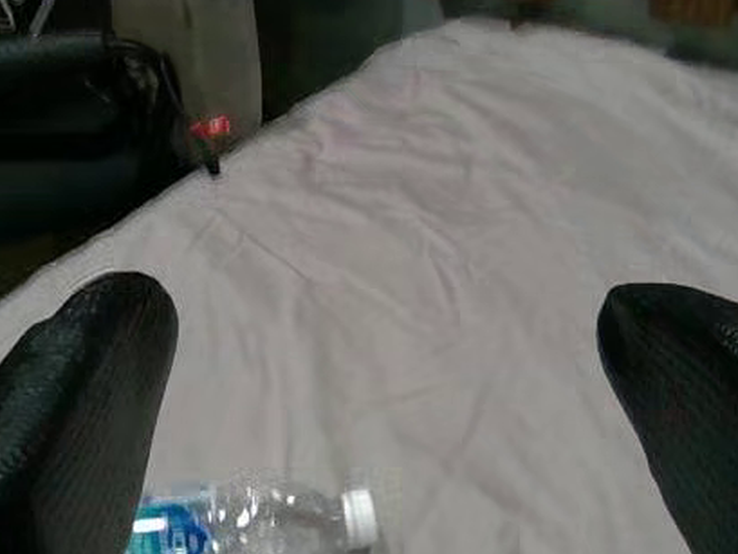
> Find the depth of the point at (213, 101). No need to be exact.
about 745 mm
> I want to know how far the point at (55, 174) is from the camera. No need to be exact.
about 861 mm
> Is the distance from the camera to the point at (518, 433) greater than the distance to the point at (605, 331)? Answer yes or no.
yes
